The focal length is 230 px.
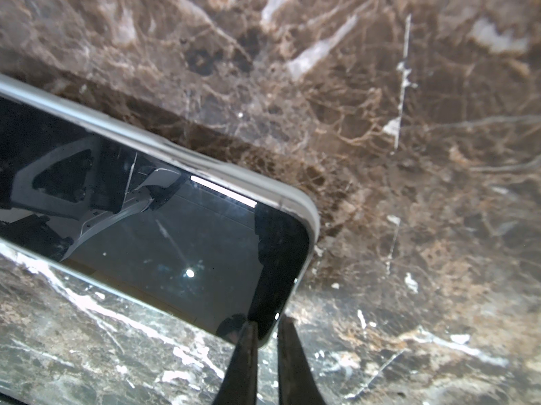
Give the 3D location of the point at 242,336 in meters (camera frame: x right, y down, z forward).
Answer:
(-0.010, 0.044, 0.080)

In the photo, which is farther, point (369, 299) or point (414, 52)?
point (369, 299)

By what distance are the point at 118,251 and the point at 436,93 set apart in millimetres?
130

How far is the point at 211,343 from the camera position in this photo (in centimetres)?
12.6

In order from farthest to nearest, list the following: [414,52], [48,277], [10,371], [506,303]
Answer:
[10,371]
[48,277]
[506,303]
[414,52]

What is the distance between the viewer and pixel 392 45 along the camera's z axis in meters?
0.067

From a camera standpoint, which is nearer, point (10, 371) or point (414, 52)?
point (414, 52)

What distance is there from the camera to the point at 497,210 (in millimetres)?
79

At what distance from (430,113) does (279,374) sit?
0.091m

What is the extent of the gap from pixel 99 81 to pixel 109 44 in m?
0.013

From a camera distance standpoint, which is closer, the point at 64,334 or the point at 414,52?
the point at 414,52

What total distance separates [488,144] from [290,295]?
0.274 feet

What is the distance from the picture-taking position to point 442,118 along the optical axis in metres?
0.072

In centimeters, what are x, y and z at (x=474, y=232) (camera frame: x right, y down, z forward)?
(7.4, 1.0, 8.3)

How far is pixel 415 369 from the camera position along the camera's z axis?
0.362 ft

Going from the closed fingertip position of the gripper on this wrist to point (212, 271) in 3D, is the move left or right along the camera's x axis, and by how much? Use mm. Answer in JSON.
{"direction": "left", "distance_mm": 22}

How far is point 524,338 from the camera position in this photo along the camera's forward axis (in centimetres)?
9.5

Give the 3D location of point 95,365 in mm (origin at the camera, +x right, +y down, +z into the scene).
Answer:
(-119, 103, 153)

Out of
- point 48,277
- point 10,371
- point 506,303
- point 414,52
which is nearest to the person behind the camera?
point 414,52

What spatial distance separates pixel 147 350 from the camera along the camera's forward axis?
13.8 cm

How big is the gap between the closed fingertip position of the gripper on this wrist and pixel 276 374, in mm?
51

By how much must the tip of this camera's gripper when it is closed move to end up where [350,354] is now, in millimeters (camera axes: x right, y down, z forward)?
(42, 21, 19)

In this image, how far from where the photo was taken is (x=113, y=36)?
7.7cm

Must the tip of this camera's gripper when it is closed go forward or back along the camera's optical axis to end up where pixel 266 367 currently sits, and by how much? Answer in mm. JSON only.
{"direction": "forward", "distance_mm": 32}

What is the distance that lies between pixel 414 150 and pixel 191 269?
93 mm

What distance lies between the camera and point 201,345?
12.8cm

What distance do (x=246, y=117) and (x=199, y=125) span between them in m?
0.018
